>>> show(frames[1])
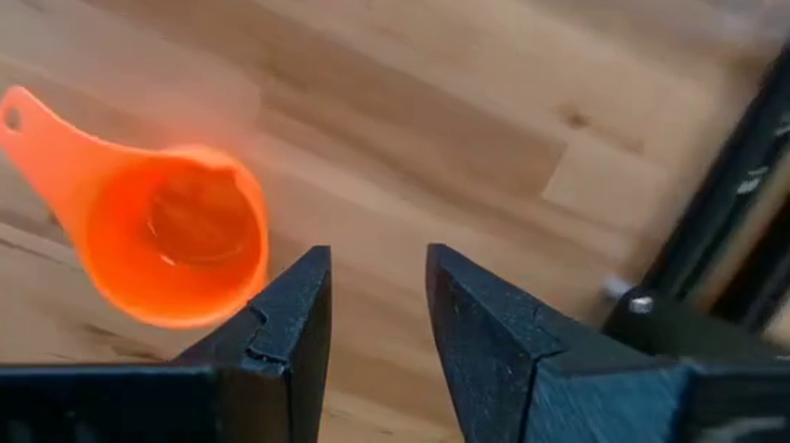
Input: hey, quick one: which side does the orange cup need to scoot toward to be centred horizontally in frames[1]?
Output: Right
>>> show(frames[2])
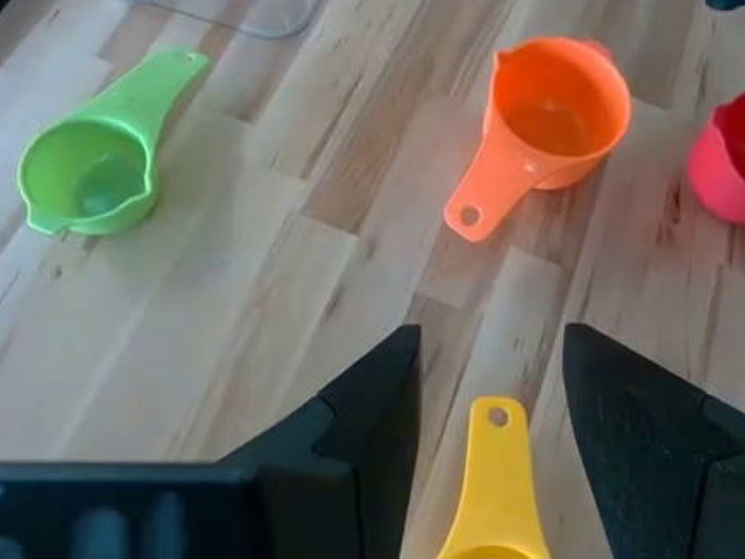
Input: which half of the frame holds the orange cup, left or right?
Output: Right
